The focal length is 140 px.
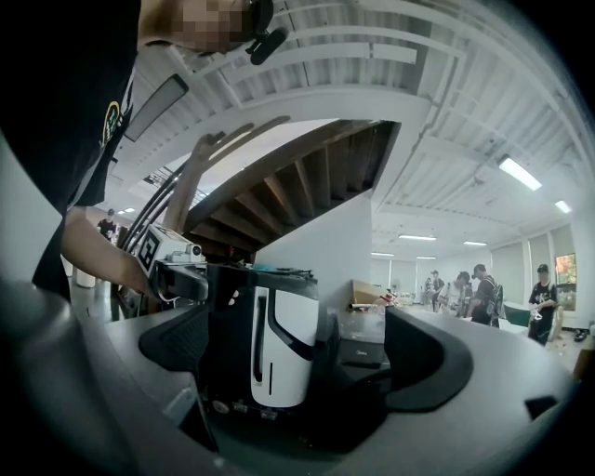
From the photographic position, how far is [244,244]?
195.2cm

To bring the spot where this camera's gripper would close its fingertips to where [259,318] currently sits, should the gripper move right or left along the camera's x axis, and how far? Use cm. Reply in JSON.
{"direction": "left", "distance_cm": 18.7}

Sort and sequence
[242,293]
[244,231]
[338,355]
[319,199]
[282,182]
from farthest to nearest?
[319,199] > [244,231] > [282,182] > [242,293] > [338,355]

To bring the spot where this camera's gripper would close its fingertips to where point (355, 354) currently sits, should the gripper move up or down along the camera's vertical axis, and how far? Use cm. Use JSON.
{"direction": "down", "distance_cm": 45.6}

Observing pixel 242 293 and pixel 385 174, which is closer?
pixel 242 293

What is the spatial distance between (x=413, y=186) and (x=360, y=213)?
40.79 inches

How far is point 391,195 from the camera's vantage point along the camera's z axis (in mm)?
2209

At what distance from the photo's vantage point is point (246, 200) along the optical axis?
119.8 centimetres

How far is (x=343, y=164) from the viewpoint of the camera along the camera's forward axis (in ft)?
4.384

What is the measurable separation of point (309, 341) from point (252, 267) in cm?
64.3

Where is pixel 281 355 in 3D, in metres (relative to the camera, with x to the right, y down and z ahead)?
(-0.080, 0.639, 0.629)

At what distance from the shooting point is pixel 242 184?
1007 millimetres

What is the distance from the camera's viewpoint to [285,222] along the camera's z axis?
2.030 m

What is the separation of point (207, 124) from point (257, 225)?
51.25 inches

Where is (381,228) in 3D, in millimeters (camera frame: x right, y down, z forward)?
(2445, -271, 3660)

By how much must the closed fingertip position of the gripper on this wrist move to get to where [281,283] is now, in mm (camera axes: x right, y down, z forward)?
(-77, 204, 665)

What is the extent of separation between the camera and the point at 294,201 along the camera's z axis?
5.459ft

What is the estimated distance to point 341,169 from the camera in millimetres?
1426

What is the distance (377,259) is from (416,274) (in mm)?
2068

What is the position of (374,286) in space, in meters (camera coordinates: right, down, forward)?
(1.088, 0.685, 1.758)

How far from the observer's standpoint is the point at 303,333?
0.693m

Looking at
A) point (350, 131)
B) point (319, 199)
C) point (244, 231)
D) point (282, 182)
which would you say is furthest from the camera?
point (319, 199)

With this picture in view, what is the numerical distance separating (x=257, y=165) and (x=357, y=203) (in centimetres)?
165.2

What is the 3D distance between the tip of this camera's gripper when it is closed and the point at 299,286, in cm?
72.3

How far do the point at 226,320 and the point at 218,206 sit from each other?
0.826 meters

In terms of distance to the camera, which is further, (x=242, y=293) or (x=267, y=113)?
(x=267, y=113)

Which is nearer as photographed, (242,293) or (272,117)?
(242,293)
